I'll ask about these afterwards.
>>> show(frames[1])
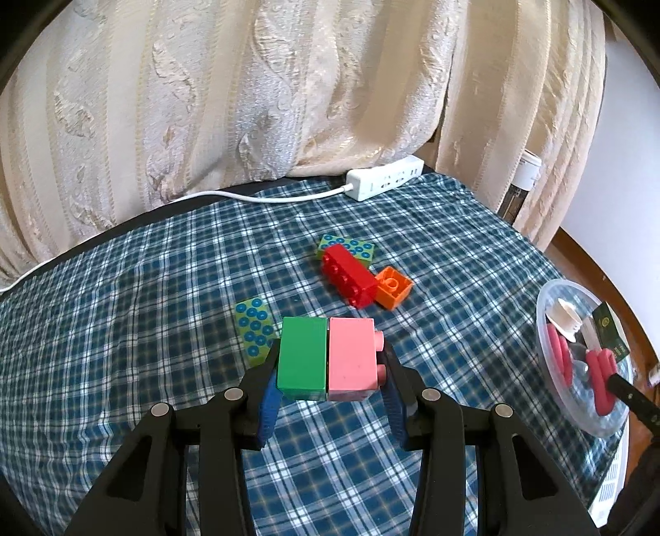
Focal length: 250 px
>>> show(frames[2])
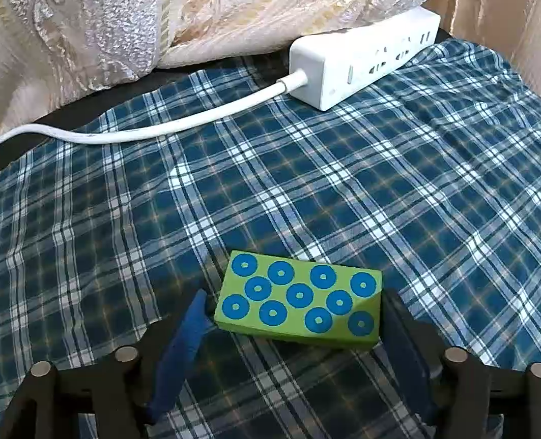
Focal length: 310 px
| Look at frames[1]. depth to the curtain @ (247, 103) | 9.8 in |
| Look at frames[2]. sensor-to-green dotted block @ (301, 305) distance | 4.4 in |
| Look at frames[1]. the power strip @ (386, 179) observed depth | 15.4 in |
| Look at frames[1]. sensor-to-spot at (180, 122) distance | 10.5 in |
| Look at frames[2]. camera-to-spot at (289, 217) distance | 5.9 in |
